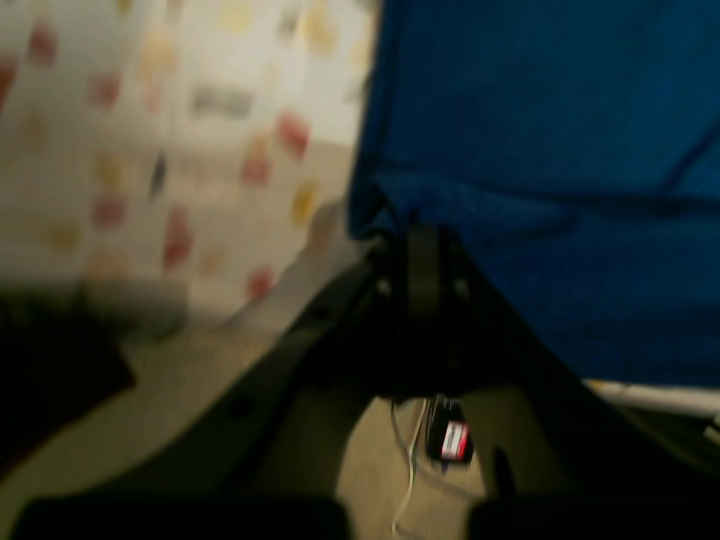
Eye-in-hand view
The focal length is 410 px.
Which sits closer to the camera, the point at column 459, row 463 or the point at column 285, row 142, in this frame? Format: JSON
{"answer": "point at column 285, row 142"}
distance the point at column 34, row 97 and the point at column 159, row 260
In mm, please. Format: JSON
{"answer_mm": 61}
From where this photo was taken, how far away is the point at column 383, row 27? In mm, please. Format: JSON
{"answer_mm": 141}
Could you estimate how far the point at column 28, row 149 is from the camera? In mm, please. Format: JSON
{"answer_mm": 136}
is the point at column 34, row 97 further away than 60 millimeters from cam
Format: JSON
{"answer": true}
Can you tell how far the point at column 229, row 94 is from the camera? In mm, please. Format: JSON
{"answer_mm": 142}
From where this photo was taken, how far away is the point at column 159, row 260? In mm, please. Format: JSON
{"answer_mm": 134}
